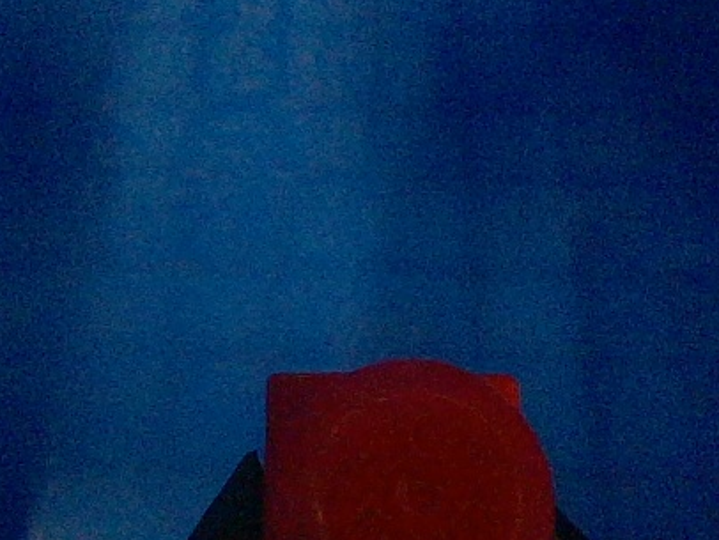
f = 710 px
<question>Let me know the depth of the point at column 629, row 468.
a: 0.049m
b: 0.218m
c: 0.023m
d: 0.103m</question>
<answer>b</answer>
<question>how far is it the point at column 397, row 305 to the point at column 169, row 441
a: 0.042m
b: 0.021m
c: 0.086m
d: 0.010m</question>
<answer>c</answer>
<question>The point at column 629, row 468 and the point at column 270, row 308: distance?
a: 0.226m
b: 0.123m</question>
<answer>b</answer>
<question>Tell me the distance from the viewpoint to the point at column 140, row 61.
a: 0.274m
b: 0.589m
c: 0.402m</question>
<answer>a</answer>
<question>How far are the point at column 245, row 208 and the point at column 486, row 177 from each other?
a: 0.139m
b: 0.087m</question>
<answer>b</answer>
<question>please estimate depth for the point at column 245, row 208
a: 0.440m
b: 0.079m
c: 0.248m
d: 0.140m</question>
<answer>c</answer>
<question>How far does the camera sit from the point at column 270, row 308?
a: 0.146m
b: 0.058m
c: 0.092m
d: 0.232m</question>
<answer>d</answer>
